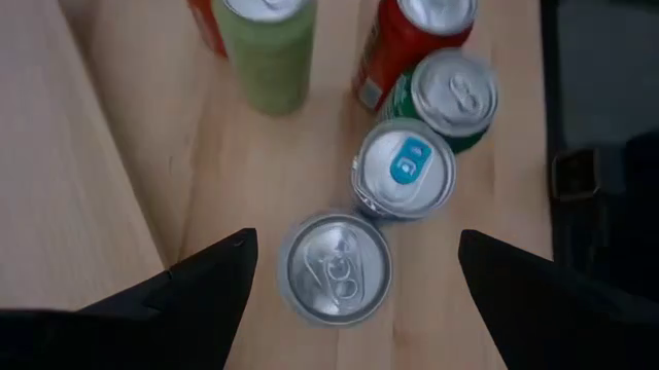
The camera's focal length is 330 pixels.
1. How wide is the silver-topped can @ [337, 269] from the gripper's point of view? Reply in plain English.
My estimate is 5.9 centimetres.
2. how far away is the blue-tabbed can @ [405, 169] from the silver-topped can @ [337, 269]
Reply in plain English.
I'd say 6.2 centimetres.
